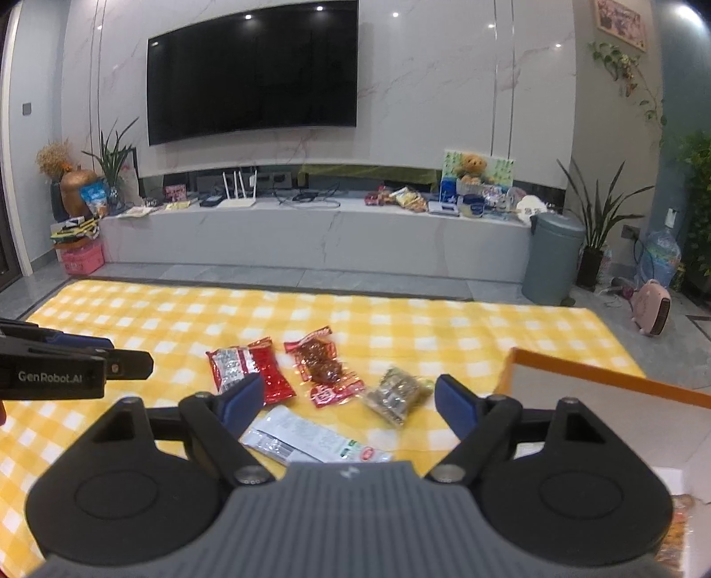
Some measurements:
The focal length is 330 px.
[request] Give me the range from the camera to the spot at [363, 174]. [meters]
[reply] 1.67 m
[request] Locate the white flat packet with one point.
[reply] [307, 440]
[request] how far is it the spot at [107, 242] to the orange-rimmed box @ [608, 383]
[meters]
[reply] 2.32 m
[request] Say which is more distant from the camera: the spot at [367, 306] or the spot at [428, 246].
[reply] the spot at [428, 246]
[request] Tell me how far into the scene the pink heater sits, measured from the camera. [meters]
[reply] I don't see a pink heater.
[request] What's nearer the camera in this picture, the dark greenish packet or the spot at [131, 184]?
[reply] the dark greenish packet
